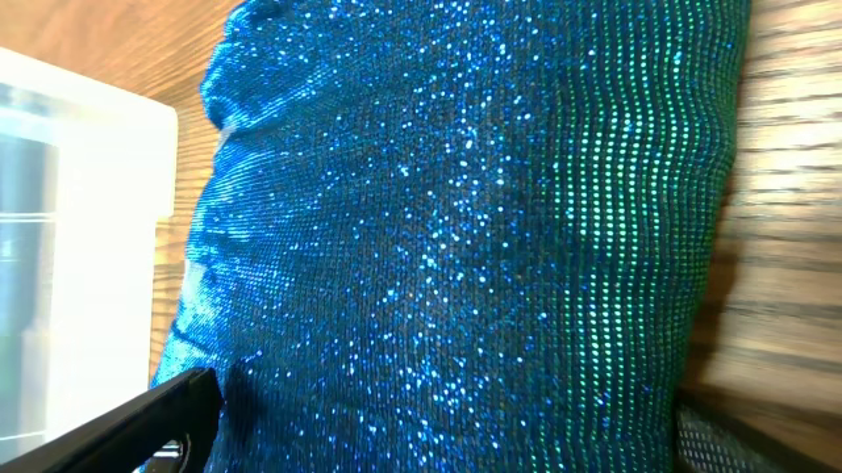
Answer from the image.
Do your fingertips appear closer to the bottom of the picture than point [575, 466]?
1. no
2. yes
1

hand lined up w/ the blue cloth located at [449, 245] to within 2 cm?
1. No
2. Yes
1

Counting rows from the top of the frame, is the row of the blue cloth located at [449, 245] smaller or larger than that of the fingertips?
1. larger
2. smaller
2

